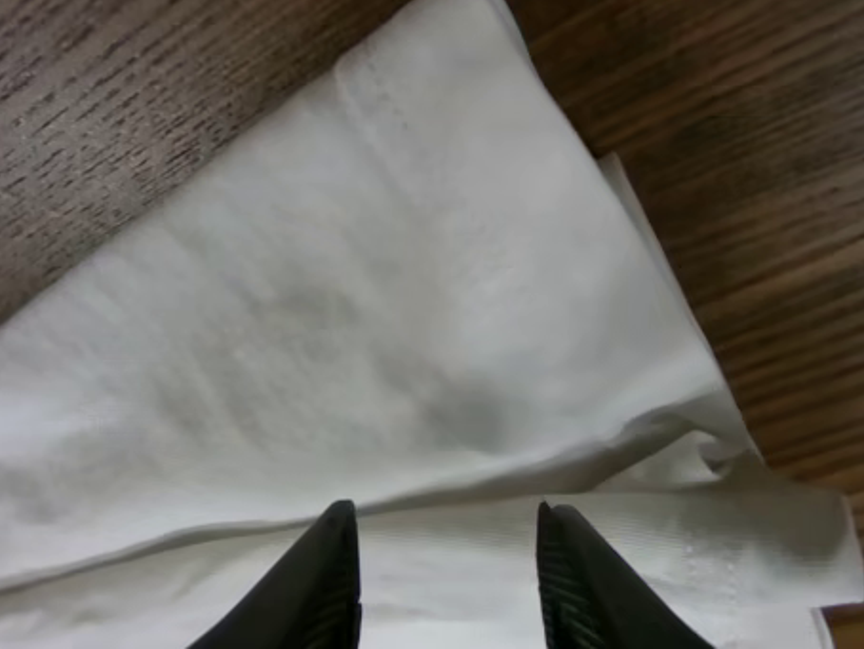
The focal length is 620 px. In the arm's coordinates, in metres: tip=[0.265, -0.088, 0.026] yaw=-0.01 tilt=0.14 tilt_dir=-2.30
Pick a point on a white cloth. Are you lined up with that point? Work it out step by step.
White cloth: pixel (381, 328)
Where the gripper would land: (477, 396)
Offset right in the image ≈ -0.019 m
Offset up in the image ≈ 0.014 m
Image right, in the arm's axes = (cos(yaw), sin(yaw)) = (cos(-0.01), sin(-0.01)) = (1.000, -0.010)
Image up, in the arm's axes = (-sin(yaw), cos(yaw)) = (0.010, 1.000)
Move = offset right · image right + offset up · image up = -0.019 · (1.000, -0.010) + 0.014 · (0.010, 1.000) = (-0.019, 0.014) m
New position = tip + move = (0.265, -0.088) + (-0.019, 0.014) = (0.246, -0.074) m
Length of the move = √((-0.019)² + 0.014²) = 0.024 m
Lined up (within 0.02 m)? 0.024 ≥ 0.02, so no
